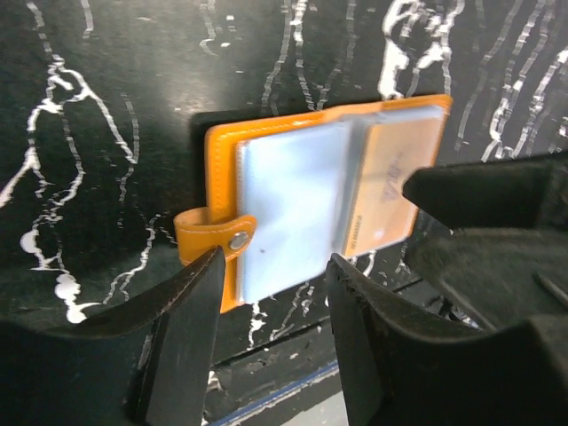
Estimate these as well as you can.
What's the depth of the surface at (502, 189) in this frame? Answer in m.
Around 0.145 m.
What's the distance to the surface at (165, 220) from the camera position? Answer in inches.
It's 6.0 in away.
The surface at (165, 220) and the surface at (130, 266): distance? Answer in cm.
Roughly 2.6 cm in a straight line.
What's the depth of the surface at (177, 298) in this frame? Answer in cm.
It's about 9.2 cm away.
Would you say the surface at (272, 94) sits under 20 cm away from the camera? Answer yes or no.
yes
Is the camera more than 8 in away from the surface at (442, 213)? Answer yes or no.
no
